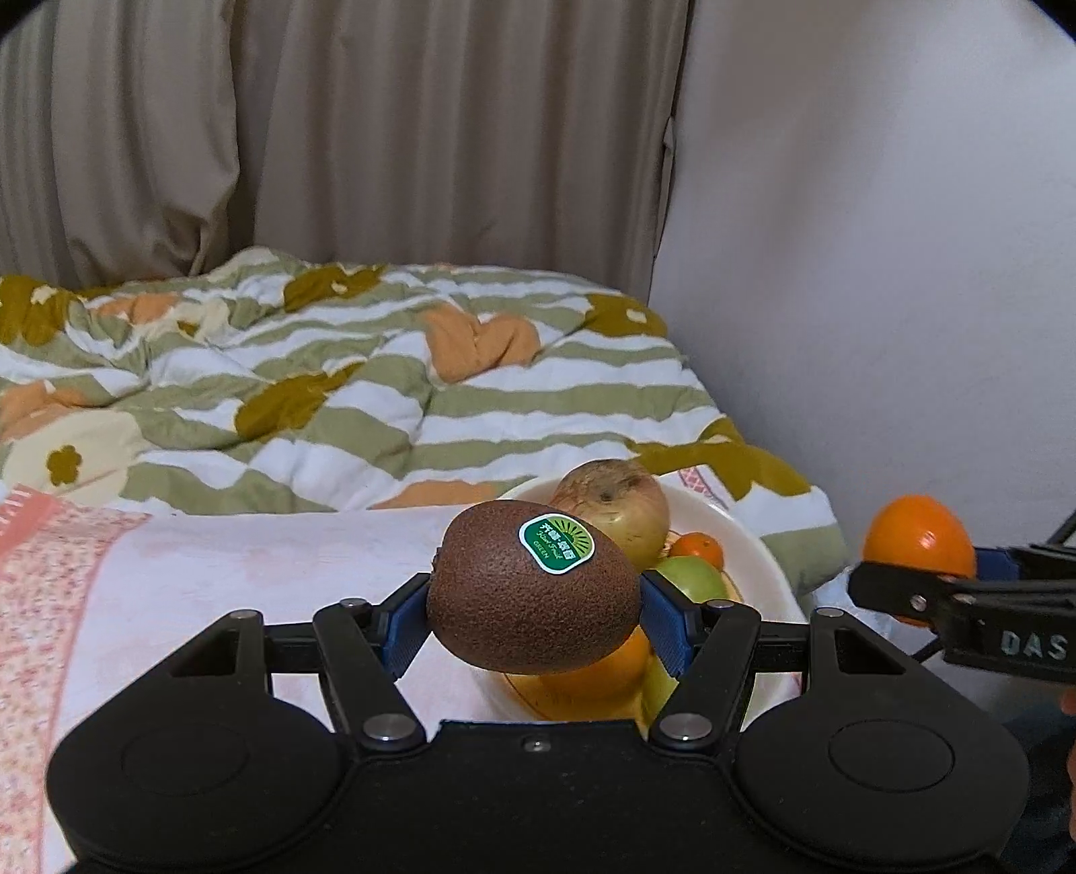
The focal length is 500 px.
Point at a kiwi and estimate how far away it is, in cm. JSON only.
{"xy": [532, 599], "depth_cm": 12.1}
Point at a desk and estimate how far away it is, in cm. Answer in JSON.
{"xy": [270, 572], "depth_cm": 27.3}
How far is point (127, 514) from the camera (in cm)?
30.9
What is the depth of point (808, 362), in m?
0.786
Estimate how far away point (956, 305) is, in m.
0.472
